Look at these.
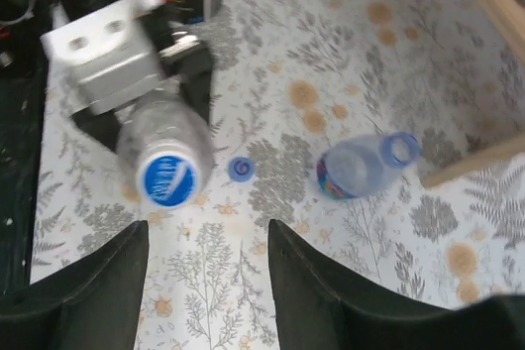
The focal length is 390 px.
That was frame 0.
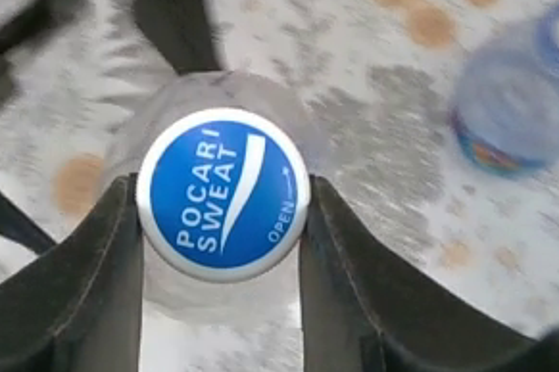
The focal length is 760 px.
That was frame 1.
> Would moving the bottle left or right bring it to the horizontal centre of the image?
Left
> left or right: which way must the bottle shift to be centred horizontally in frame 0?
Left
